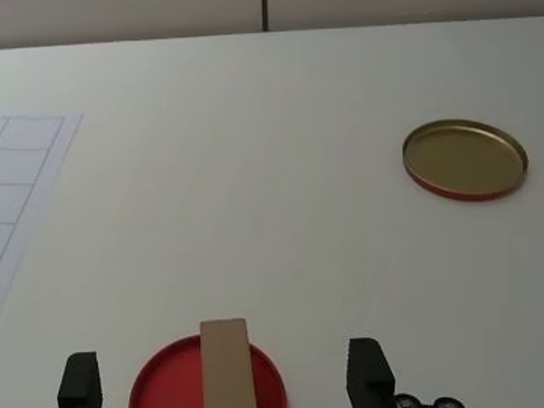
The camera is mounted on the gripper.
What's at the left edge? White paper with grid lines
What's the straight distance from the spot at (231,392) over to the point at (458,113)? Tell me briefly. Roughly 25.1 centimetres in a straight line.
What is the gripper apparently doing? It seems to be lining up to grasp a brown block resting on a red disc.
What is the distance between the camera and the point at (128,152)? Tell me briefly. Maybe 36.2 centimetres.
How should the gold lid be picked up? Grip it gently by its raised rim, since it is shallow and lies flat.
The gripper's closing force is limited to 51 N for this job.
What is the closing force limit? 51 N
